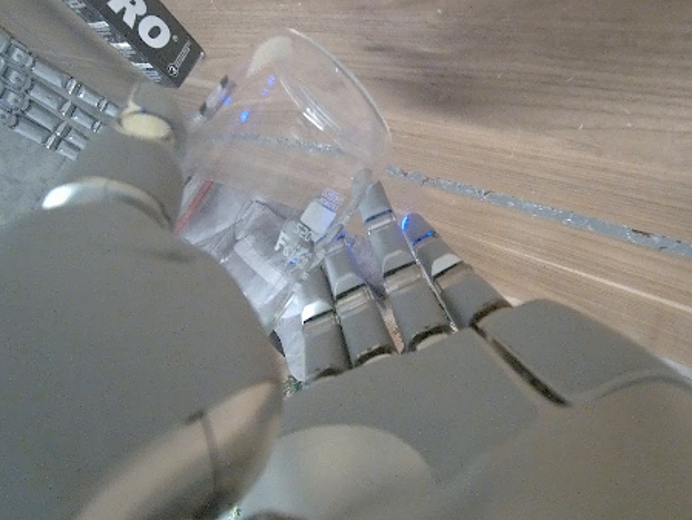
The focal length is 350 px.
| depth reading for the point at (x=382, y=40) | 8.2 inches |
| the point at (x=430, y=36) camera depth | 7.3 inches |
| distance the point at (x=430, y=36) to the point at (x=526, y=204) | 5.9 inches |
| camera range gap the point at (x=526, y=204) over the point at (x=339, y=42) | 1.7 inches |
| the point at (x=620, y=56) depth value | 5.6 inches |
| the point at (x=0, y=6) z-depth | 20.0 inches |
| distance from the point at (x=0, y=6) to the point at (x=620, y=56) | 28.5 inches |
